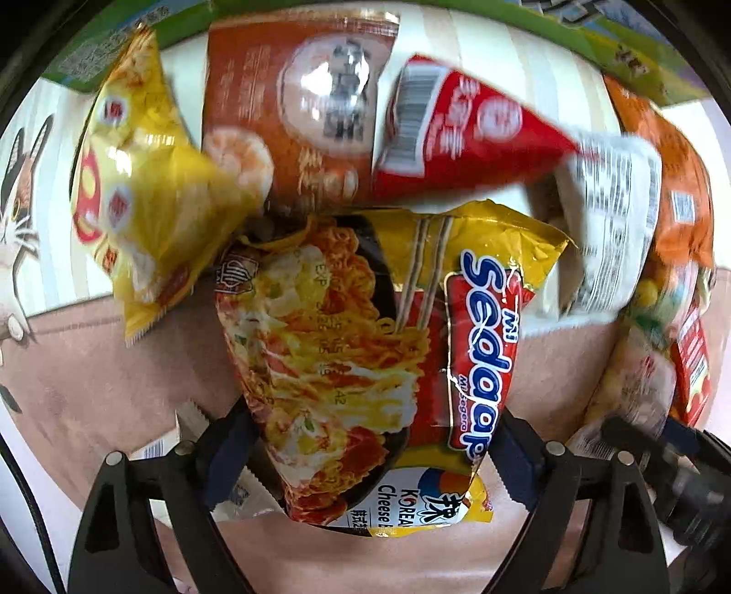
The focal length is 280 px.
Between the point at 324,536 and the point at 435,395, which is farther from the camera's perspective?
the point at 324,536

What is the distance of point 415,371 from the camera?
0.094m

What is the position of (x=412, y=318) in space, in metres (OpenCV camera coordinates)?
(0.013, 0.001, 0.091)

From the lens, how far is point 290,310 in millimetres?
88

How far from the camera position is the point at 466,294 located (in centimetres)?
8.9

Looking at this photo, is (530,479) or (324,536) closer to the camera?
(530,479)

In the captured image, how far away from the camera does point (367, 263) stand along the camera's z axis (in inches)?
3.43

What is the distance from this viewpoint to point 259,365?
95 millimetres

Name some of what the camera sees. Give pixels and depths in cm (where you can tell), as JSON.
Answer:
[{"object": "Sedaap noodle packet", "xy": [366, 361], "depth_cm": 9.4}, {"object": "worktop", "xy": [92, 366]}]

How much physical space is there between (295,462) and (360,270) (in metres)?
0.080

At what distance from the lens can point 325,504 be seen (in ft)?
0.349

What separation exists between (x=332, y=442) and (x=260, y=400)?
32mm

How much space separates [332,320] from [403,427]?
0.154 ft

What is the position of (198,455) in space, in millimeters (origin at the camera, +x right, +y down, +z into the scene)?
(-59, 48, 75)

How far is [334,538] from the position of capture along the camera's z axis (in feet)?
0.488

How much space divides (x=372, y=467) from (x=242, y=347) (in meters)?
0.068

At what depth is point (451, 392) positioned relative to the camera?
9.5 centimetres

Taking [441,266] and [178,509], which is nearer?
[178,509]
